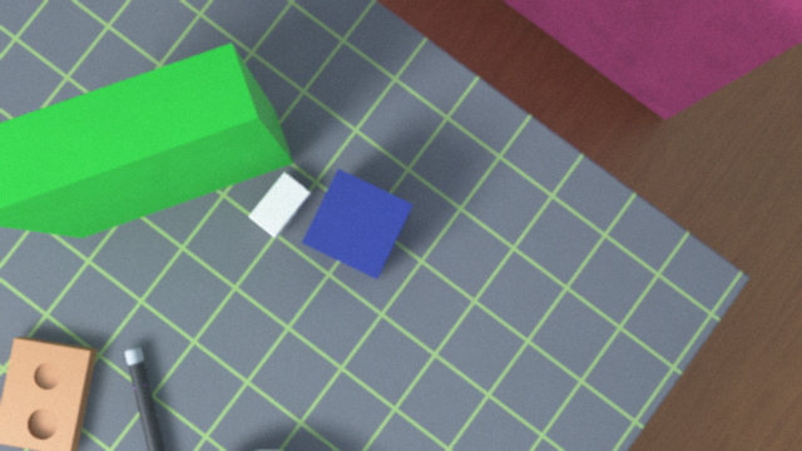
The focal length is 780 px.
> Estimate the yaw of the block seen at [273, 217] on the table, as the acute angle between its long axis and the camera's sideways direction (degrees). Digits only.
52
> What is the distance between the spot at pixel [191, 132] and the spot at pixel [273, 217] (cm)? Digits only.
14.8
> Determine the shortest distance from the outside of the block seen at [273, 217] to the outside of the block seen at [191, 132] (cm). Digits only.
0.6
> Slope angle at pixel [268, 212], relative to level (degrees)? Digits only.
0
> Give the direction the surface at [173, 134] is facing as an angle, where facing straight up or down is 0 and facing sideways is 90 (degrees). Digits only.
0
